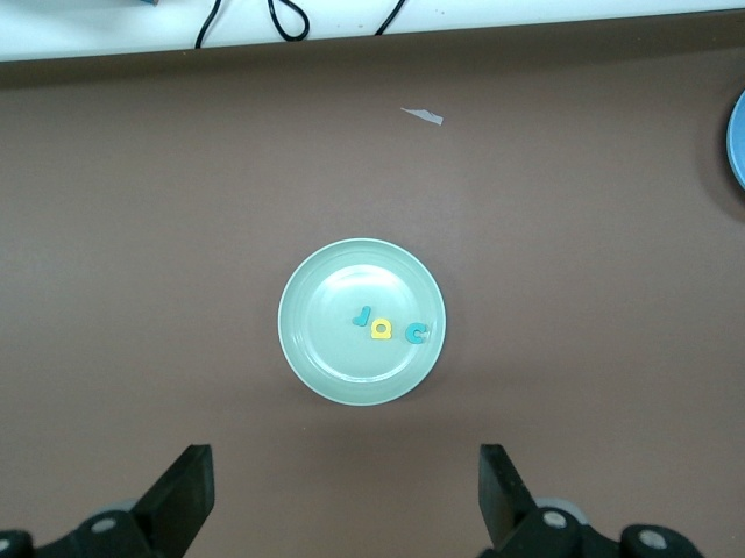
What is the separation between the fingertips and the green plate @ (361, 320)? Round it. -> roughly 0.38m
